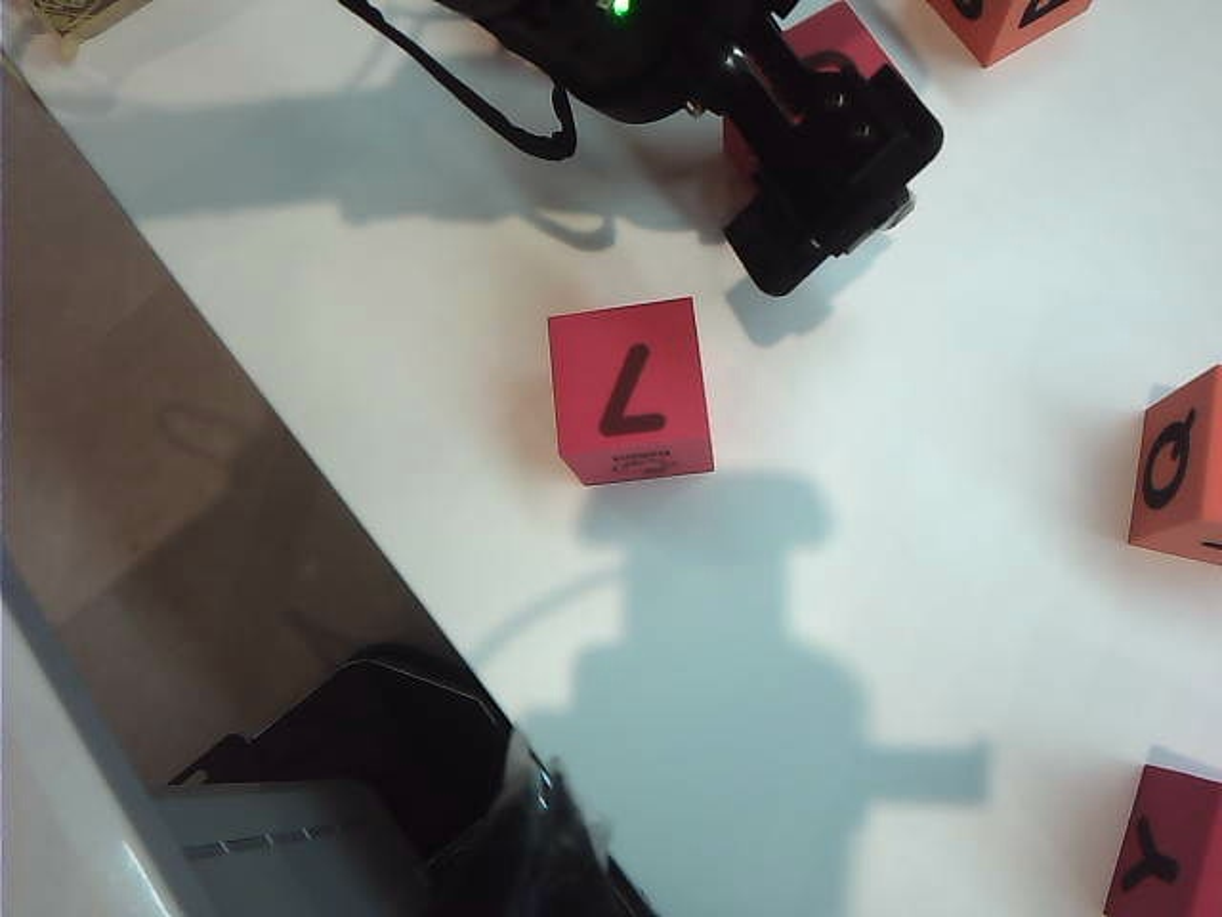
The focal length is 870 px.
**Question:** Is the orange block near (995,27)'s pixel column index in the image higher than the red block near (625,363)'s?
A. no
B. yes
**Answer:** B.

**Question:** Interpolating halfway from the red block near (625,363) toward the orange block near (995,27), is the new point to the left or right of where you started?
A. left
B. right
**Answer:** B.

